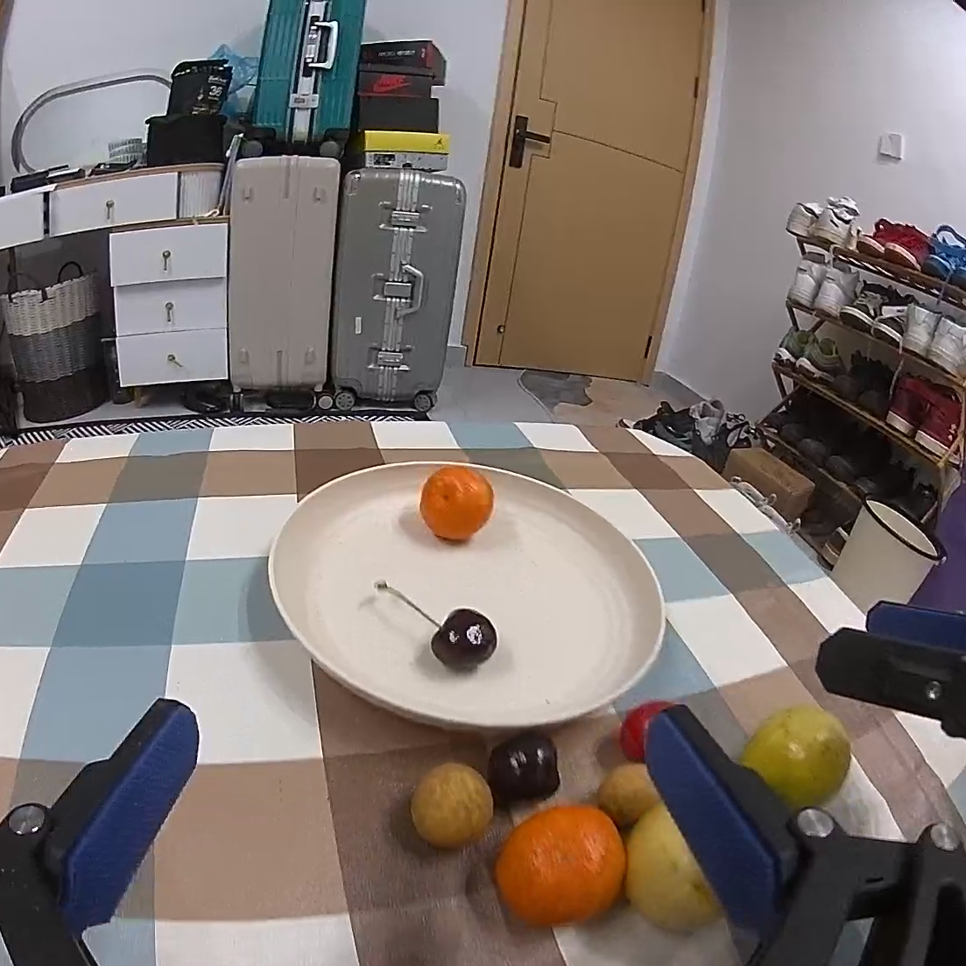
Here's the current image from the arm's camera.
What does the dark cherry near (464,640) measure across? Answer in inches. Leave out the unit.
1
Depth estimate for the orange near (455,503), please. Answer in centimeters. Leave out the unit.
31
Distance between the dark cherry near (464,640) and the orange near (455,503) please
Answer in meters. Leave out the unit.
0.09
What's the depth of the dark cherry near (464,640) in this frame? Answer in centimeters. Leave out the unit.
25
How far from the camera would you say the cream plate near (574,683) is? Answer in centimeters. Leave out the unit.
26
